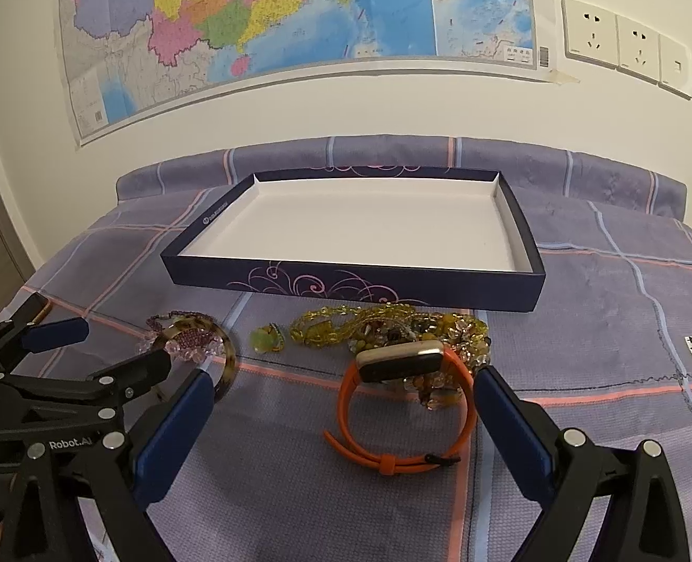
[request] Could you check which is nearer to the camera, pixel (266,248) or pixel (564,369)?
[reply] Pixel (564,369)
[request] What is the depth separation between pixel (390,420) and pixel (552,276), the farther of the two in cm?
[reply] 6.7 centimeters
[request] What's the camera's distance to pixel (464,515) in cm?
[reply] 10.8 centimeters
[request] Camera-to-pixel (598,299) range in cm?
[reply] 19.1 centimeters
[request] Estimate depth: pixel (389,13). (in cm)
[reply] 30.1 centimeters
